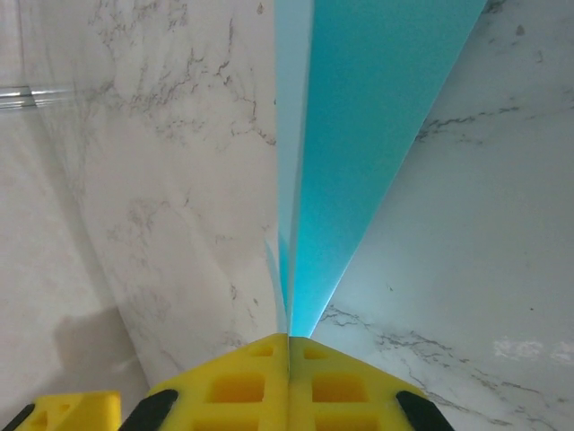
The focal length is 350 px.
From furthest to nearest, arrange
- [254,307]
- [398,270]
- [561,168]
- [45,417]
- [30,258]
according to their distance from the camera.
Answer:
[30,258], [254,307], [45,417], [398,270], [561,168]

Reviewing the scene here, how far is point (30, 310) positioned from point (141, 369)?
219mm

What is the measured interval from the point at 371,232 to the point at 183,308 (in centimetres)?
25.1

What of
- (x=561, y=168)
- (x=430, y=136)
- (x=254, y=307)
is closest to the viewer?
(x=561, y=168)

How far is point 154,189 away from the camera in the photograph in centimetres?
28.9

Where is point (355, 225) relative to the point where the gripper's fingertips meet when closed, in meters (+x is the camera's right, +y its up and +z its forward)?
(0.023, 0.033, 0.030)

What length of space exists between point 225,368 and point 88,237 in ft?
2.321

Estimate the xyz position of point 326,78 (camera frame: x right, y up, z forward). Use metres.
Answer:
(0.012, 0.043, 0.108)

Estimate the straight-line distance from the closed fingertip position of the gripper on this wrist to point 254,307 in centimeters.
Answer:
13.1

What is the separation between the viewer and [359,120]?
107mm

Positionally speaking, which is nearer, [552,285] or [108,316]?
[552,285]

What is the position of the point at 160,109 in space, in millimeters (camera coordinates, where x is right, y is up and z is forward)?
(-84, 73, 235)

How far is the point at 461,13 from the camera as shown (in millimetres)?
85

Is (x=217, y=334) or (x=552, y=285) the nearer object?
(x=552, y=285)

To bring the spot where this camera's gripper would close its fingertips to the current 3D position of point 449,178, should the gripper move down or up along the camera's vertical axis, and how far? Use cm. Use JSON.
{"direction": "up", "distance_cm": 4.8}

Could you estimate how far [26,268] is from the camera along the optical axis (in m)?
0.609

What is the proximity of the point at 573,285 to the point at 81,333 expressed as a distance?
72.6cm

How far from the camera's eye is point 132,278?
0.456 meters

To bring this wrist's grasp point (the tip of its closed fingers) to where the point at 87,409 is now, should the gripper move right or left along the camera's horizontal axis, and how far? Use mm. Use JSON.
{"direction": "left", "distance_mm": 84}

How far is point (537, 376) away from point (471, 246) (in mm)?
42

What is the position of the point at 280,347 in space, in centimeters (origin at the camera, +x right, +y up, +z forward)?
(-0.2, -3.0, 8.2)

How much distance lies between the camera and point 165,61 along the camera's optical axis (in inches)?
8.29

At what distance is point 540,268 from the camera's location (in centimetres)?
9.2

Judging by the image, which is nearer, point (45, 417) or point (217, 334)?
point (45, 417)

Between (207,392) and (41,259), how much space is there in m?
0.703

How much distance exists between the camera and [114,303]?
672 mm

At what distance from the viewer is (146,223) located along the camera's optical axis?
1.095 ft
